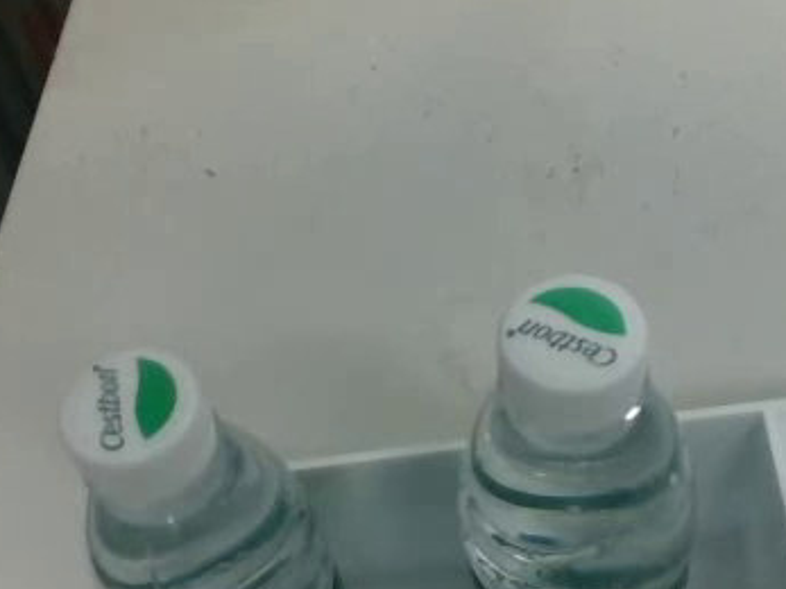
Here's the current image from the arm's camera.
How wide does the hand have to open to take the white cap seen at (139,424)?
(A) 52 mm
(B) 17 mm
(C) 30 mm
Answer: C
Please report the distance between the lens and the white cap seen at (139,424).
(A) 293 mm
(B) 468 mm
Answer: A
